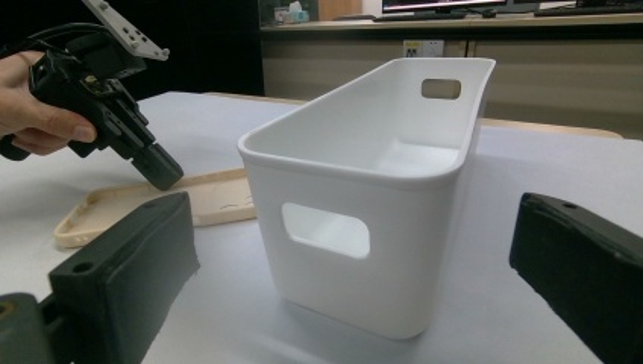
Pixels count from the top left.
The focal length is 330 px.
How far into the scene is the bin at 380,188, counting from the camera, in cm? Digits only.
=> 11.5
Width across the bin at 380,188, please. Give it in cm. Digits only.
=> 8.9
